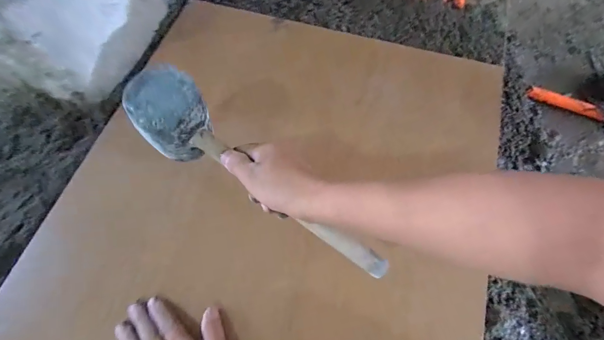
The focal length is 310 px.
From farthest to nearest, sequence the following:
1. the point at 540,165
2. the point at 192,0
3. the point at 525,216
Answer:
the point at 192,0 → the point at 540,165 → the point at 525,216

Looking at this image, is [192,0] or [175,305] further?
[192,0]

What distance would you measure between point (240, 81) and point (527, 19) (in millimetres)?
617

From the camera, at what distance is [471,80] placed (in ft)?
1.672

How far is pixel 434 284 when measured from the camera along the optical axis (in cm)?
39.6

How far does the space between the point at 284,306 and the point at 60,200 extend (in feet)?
1.115

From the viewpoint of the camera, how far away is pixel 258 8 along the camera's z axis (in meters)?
0.610

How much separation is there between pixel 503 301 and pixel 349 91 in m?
0.375

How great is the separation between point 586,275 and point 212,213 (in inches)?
15.33

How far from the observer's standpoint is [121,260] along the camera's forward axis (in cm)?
41.7

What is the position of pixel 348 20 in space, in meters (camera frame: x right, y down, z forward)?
(0.088, -0.286, 0.598)

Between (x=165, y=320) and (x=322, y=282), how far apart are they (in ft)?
0.642

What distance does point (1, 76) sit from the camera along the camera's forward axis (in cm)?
49.1

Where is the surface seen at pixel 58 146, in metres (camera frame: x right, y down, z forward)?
(-0.401, -0.039, 0.515)

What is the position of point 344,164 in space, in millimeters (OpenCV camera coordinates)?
(62, -8, 458)

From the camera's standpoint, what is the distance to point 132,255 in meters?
0.420

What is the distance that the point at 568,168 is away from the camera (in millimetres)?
532

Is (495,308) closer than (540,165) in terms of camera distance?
Yes

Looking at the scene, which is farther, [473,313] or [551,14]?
[551,14]

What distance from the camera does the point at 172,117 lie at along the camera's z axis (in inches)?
12.49

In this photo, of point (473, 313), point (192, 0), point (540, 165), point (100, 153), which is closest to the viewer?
point (473, 313)

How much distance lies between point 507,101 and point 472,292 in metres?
0.336

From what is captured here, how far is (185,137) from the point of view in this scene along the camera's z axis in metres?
0.351
